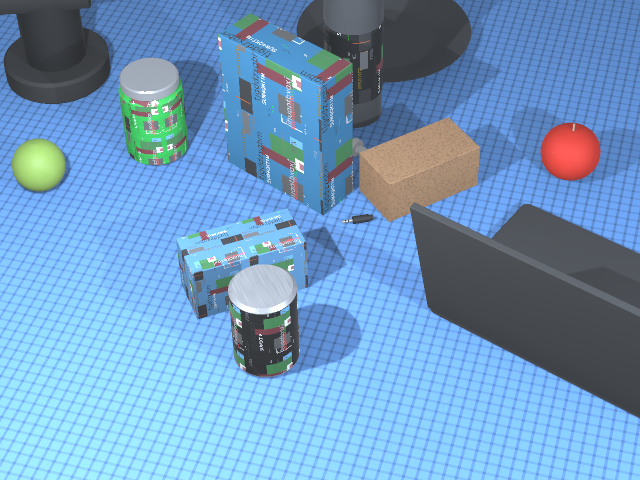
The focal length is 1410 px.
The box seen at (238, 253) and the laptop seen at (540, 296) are 1.2 feet apart.
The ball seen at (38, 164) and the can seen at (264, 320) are 1.4 feet apart.
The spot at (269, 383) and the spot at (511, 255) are 1.0 feet apart.
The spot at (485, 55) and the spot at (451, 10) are 0.3 feet apart.
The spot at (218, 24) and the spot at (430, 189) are 1.6 feet apart.
